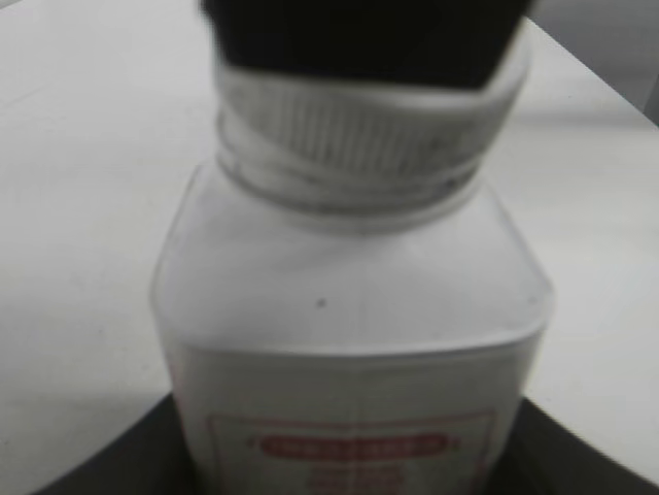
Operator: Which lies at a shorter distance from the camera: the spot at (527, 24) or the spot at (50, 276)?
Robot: The spot at (50, 276).
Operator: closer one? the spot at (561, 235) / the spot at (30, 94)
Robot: The spot at (561, 235).
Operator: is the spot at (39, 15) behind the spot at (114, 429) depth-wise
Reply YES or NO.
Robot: YES.
